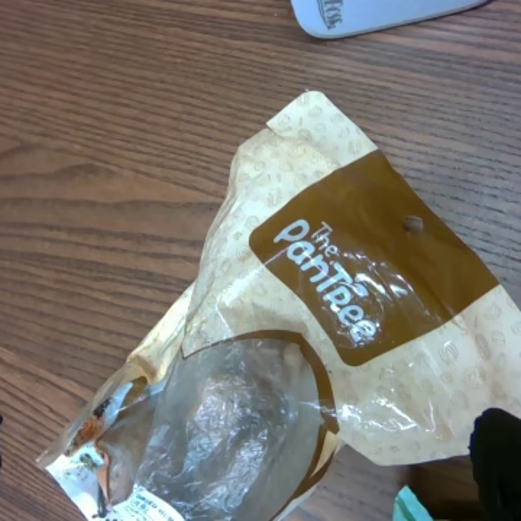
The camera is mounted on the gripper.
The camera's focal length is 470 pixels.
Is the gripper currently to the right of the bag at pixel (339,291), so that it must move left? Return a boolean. False
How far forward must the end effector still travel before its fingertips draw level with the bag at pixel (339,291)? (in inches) The bag at pixel (339,291) is 3.1 inches ahead.
